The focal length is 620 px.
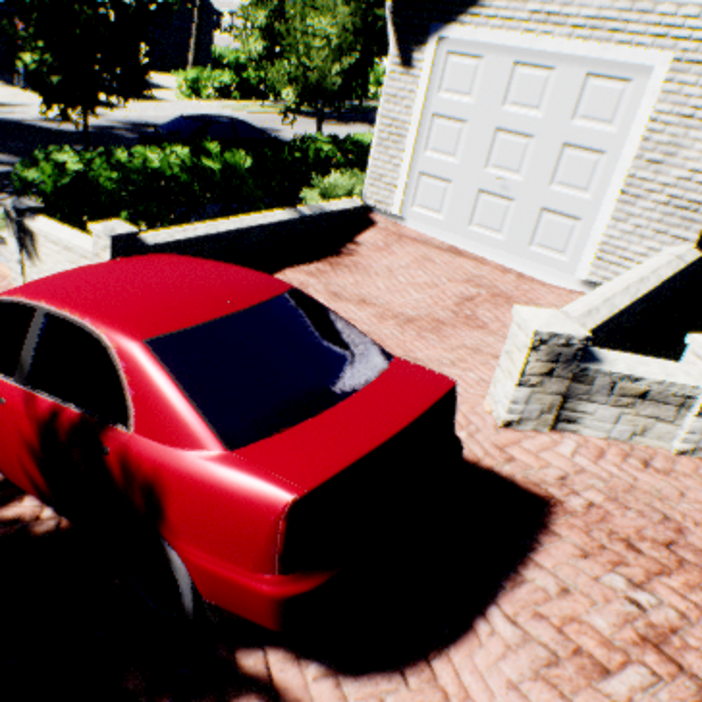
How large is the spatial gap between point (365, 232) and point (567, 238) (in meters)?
3.27

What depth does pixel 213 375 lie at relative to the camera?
3091 millimetres

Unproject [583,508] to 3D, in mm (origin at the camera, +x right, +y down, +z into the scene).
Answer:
(1564, 1087, 4447)

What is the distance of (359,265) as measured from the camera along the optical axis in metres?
10.1

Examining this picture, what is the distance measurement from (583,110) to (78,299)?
791 centimetres

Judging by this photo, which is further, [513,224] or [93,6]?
[93,6]

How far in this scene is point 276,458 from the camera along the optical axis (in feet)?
9.19

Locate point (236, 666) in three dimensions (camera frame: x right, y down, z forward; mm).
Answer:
(-597, 1622, 3073)

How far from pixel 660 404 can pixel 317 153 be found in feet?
36.4

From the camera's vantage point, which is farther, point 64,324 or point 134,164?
point 134,164

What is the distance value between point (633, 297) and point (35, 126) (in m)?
20.4

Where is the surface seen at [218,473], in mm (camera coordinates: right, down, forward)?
(-611, 561, 2747)

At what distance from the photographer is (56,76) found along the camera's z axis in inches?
466

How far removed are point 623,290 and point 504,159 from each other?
3.98m

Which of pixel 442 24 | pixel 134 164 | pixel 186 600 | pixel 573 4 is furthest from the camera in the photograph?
pixel 134 164

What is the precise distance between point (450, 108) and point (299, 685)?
922 centimetres

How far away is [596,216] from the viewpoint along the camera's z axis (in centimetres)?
928

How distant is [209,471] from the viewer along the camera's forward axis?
277 cm

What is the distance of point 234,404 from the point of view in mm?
3003

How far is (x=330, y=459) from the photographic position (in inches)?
111

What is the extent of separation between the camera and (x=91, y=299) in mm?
3512

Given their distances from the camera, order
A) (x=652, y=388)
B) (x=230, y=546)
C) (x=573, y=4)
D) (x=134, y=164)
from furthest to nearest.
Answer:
(x=134, y=164), (x=573, y=4), (x=652, y=388), (x=230, y=546)

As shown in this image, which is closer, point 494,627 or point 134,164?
point 494,627
